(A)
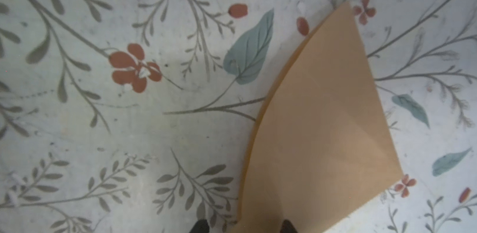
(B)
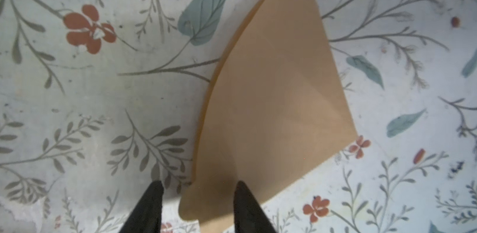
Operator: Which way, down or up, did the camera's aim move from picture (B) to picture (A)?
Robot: up
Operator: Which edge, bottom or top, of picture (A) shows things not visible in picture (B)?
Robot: top
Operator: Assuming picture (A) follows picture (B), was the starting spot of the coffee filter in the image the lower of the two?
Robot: no
